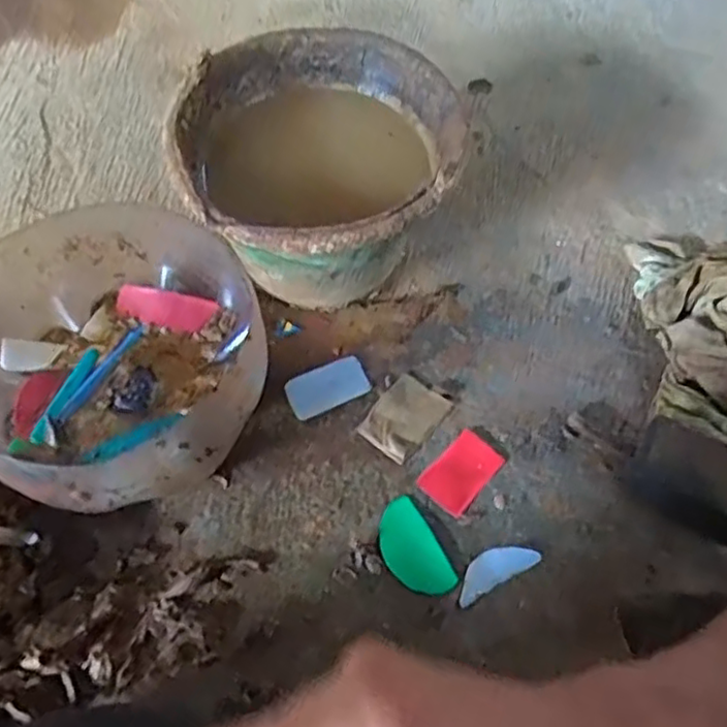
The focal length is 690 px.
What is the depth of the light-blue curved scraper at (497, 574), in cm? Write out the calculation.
Opposite edges: (458, 603), (540, 553)
Actual size ≈ 8.0 cm
Size in pixels = √((540 − 458)² + (603 − 553)²) = 96 px
Depth = focal length × actual size / size in pixels = 690 × 8.0 / 96 = 57.5 cm
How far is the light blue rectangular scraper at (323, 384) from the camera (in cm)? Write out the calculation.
Opposite edges: (289, 404), (364, 370)
Actual size ≈ 7.8 cm
Size in pixels = √((364 − 289)² + (404 − 370)²) = 82 px
Depth = focal length × actual size / size in pixels = 690 × 7.8 / 82 = 65.6 cm
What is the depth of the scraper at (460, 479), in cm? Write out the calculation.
Opposite edges: (487, 441), (434, 503)
Actual size ≈ 7.2 cm
Size in pixels = √((487 − 434)² + (503 − 441)²) = 82 px
Depth = focal length × actual size / size in pixels = 690 × 7.2 / 82 = 60.6 cm
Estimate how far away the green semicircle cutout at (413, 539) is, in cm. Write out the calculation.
Opposite edges: (390, 500), (444, 594)
Actual size ≈ 9.1 cm
Size in pixels = √((444 − 390)² + (594 − 500)²) = 108 px
Depth = focal length × actual size / size in pixels = 690 × 9.1 / 108 = 58.1 cm
